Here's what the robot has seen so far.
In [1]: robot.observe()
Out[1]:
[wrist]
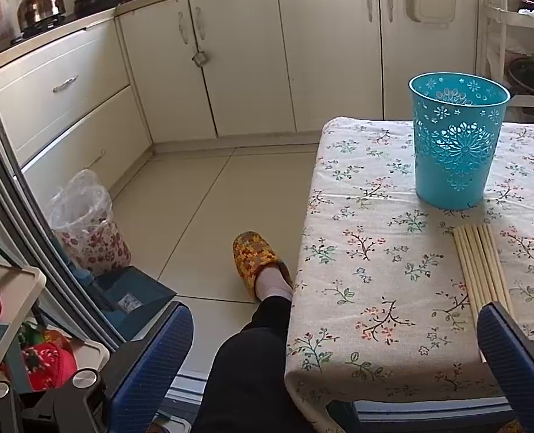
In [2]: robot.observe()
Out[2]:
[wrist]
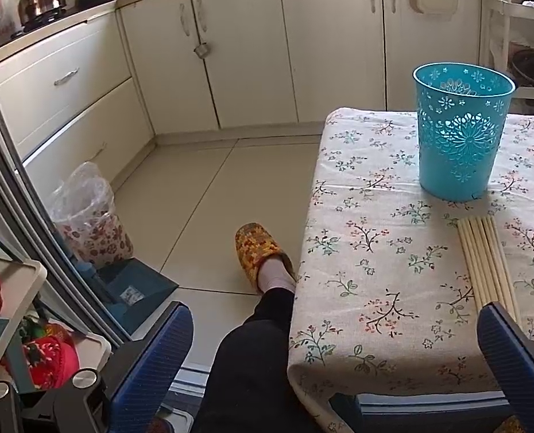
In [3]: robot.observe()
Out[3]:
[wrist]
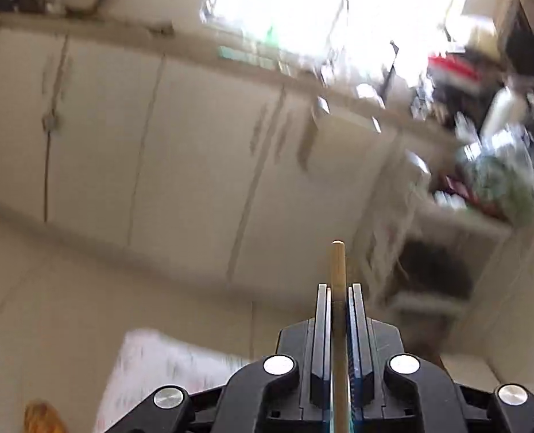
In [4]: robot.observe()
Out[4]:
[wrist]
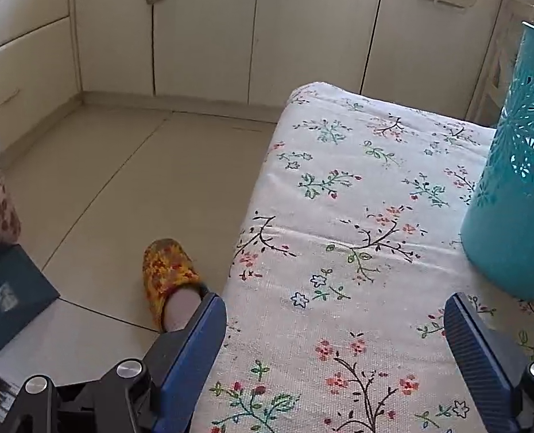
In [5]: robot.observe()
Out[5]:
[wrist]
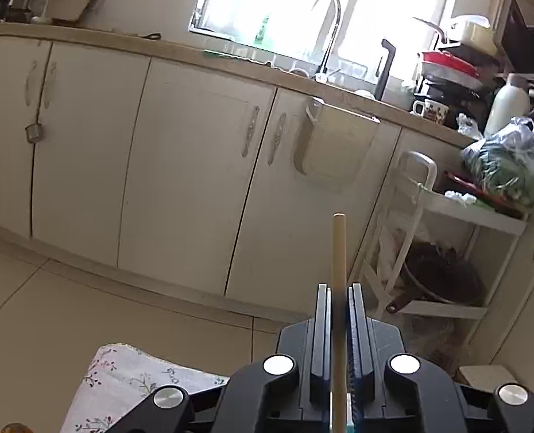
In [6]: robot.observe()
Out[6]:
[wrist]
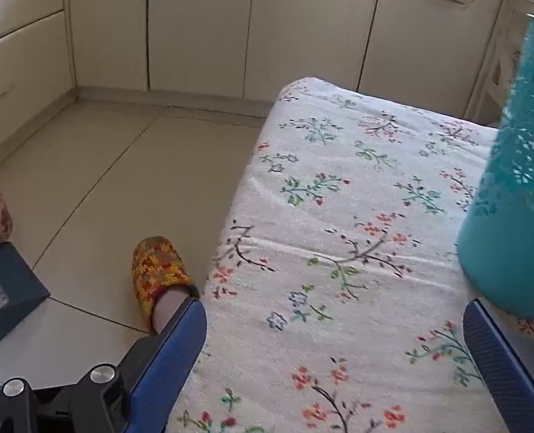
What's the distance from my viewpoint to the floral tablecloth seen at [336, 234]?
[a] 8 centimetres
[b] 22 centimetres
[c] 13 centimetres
[b]
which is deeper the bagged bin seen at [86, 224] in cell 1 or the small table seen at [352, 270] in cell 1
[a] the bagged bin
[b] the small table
[a]
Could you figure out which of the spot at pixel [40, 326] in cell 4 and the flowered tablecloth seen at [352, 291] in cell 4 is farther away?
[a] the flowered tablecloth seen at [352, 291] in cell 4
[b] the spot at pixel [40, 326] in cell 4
[b]
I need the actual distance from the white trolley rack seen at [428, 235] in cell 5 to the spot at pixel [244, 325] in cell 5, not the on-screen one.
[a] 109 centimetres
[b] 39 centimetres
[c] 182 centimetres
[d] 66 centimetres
[d]
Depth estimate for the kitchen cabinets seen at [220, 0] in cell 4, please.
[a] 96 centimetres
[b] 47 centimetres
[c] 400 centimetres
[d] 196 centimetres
[a]
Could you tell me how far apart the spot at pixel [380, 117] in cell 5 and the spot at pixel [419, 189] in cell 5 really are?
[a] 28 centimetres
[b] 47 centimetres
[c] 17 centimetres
[a]
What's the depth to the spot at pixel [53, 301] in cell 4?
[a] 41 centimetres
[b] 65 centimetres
[b]
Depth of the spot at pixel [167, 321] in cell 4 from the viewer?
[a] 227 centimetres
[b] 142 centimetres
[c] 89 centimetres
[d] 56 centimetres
[d]
